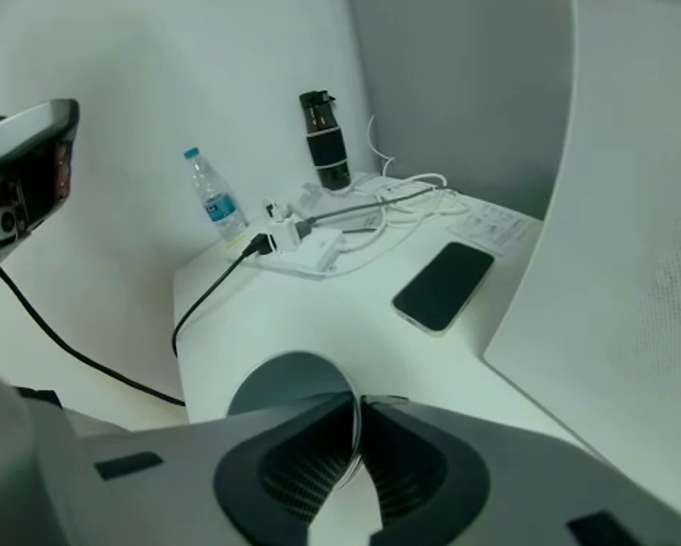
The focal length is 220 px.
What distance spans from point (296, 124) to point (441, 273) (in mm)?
504

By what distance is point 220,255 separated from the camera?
46.2cm

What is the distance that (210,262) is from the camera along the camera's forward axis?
45.3 cm

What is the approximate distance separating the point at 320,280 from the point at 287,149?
393 millimetres

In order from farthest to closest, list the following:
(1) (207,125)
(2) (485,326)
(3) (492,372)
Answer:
(1) (207,125), (2) (485,326), (3) (492,372)

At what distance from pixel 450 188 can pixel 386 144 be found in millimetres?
219

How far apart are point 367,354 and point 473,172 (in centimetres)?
45.2

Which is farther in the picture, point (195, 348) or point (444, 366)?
point (195, 348)

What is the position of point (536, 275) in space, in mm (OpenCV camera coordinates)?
(102, 0, 90)

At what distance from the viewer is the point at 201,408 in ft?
0.691

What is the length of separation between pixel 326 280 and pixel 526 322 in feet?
0.825

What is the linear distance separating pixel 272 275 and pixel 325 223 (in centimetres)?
13.6

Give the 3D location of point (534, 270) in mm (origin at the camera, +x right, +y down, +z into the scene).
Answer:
(100, -3, 89)

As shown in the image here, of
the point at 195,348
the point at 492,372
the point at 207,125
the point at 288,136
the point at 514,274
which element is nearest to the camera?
the point at 492,372

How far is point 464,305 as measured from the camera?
22.1 centimetres

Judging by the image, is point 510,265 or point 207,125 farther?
point 207,125

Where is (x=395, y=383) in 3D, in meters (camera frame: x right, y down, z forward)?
(0.050, 0.104, 0.187)

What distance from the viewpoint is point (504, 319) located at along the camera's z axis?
12.4 centimetres

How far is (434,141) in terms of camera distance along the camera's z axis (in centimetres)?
43.6

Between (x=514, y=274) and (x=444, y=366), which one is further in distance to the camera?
(x=514, y=274)

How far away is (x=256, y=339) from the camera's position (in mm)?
268

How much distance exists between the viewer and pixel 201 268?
1.463 feet

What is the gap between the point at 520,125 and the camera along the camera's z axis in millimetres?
288
